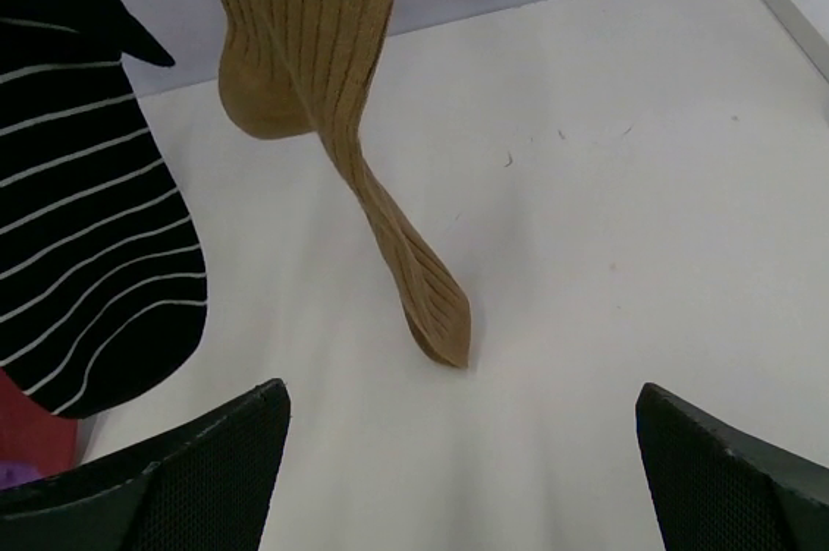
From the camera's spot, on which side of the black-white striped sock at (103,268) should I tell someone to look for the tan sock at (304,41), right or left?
right
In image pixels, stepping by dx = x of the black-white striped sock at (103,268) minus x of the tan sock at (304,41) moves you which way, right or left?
left
